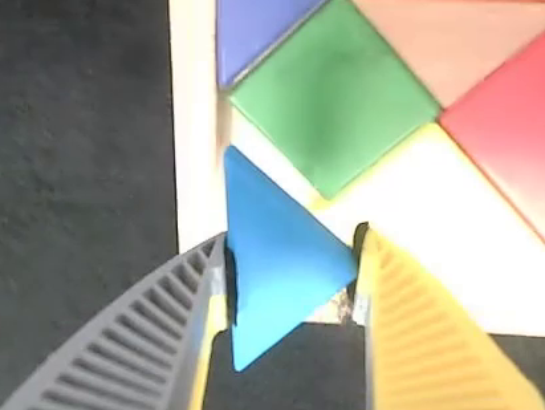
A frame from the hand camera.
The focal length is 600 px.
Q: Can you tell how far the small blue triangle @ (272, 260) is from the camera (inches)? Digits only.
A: 4.6
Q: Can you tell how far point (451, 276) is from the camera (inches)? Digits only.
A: 6.1
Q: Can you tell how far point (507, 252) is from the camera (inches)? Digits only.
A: 5.9
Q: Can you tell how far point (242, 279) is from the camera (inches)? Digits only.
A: 4.6
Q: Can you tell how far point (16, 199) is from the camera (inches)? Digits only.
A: 6.3
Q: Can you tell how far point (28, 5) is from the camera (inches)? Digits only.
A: 5.3
